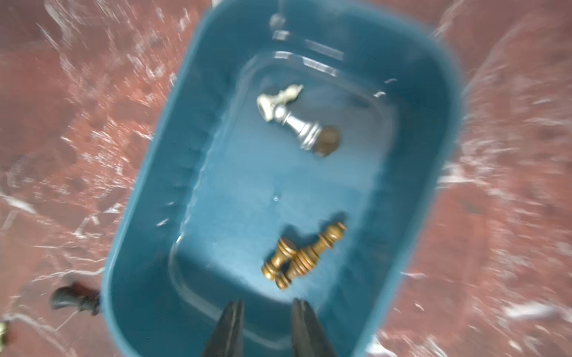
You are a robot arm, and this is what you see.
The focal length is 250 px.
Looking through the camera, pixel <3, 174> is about 23.0 centimeters away.
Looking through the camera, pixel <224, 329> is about 7.7 centimeters away.
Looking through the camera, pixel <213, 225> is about 21.4 centimeters away.
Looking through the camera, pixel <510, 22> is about 20.3 centimeters away.
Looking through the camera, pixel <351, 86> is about 20.4 centimeters away.
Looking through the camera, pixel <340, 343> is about 16.7 centimeters away.
